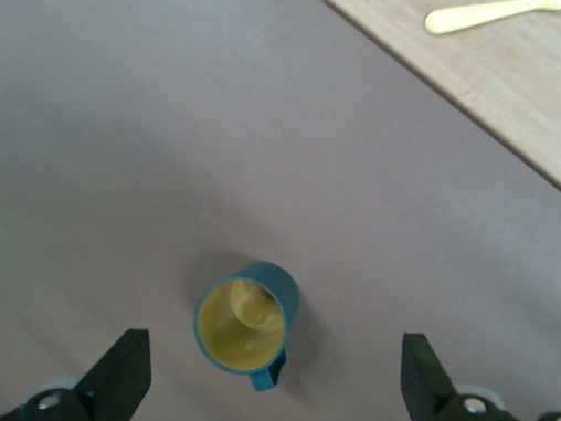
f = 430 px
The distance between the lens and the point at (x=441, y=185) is 42.3 cm.
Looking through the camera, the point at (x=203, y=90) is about 46.2 cm away.
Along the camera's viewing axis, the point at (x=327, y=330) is 45.1 cm out.
